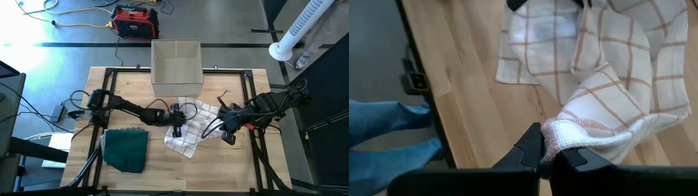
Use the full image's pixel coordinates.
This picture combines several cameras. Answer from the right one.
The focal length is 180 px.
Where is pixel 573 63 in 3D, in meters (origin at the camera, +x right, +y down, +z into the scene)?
(0.087, -0.060, 0.317)

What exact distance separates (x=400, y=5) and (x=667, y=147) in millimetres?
669

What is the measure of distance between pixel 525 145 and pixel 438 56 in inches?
17.02

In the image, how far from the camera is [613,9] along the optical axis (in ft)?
1.064

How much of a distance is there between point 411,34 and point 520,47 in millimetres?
291

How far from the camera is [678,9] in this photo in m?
0.306

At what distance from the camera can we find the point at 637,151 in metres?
0.328

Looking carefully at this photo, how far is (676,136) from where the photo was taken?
314 mm

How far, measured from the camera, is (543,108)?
0.372 metres

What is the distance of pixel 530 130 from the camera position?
0.295 ft

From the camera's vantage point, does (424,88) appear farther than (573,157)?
Yes

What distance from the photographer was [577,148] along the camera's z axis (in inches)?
2.80

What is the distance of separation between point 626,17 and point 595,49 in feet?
0.266

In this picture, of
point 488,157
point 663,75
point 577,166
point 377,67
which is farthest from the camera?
point 377,67

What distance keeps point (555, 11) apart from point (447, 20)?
0.837 feet

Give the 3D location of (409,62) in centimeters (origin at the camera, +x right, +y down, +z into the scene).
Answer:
(-26.2, -8.1, 42.3)

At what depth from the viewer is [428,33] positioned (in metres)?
0.445

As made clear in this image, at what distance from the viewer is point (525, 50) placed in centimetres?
36.3

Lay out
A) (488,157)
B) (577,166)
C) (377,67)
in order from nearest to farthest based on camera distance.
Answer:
(577,166), (488,157), (377,67)

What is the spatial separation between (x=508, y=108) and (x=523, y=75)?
0.248 ft

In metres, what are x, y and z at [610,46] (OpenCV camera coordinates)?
(0.146, -0.086, 0.306)

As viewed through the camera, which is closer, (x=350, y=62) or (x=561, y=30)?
(x=561, y=30)

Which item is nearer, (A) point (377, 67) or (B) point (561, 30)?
(B) point (561, 30)
